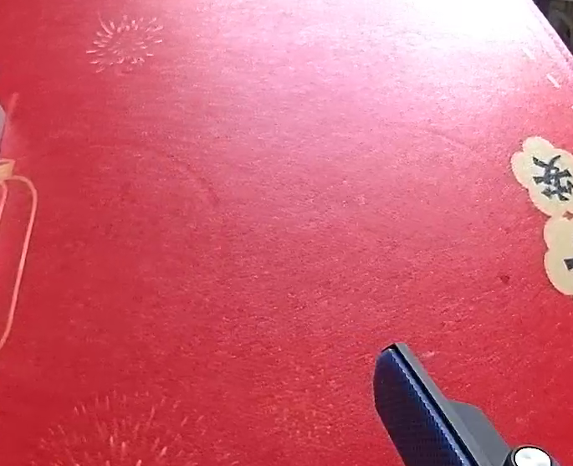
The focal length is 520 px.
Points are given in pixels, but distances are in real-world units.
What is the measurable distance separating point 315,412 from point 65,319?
0.131 meters

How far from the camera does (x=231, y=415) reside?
0.706ft

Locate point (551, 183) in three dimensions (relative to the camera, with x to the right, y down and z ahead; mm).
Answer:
(158, -27, 275)

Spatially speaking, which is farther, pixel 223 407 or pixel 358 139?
pixel 358 139

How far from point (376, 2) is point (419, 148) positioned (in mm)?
155

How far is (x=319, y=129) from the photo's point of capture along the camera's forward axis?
303 mm

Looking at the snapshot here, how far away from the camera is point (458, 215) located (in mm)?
266

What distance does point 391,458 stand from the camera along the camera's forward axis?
0.202 meters

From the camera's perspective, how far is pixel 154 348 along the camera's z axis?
0.762 ft

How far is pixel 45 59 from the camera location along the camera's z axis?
0.361 m

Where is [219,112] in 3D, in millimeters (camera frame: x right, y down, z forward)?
(-40, -75, 314)

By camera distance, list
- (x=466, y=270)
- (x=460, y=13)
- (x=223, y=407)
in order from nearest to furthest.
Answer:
(x=223, y=407) < (x=466, y=270) < (x=460, y=13)

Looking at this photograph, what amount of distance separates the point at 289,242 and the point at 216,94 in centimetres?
12.1

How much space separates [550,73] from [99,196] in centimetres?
31.8

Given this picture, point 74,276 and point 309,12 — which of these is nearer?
point 74,276

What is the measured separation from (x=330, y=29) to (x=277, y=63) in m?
0.055

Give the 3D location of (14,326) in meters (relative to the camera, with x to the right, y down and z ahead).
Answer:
(-0.139, 0.050, 0.238)

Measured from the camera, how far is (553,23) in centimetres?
109.7

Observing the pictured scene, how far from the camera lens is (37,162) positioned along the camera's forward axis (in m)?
0.300

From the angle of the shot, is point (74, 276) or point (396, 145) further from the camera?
point (396, 145)

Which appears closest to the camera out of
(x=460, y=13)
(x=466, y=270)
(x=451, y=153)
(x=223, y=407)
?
(x=223, y=407)

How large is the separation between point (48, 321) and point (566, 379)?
25.9cm

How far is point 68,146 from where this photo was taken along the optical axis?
0.306 metres
